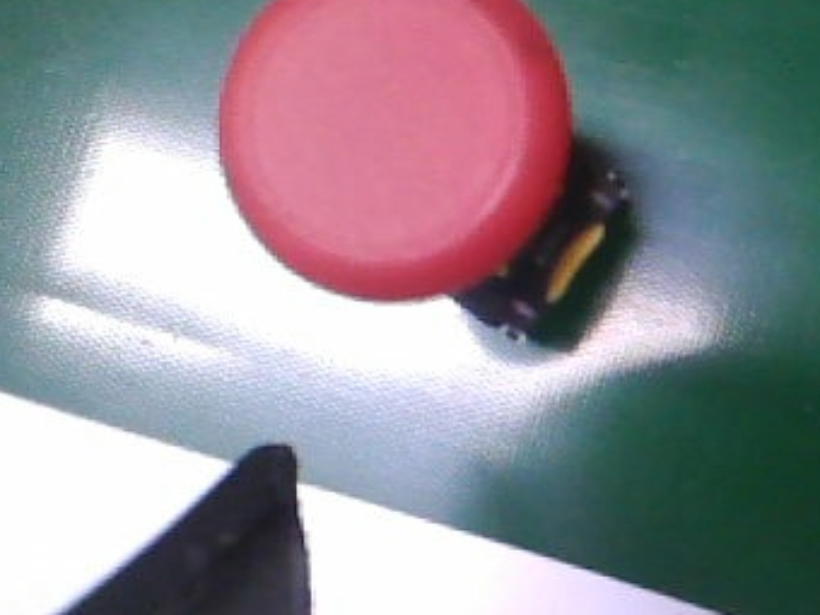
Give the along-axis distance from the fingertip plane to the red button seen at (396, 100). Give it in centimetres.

2 centimetres.

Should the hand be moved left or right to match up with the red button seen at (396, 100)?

Pretty sure it's left.

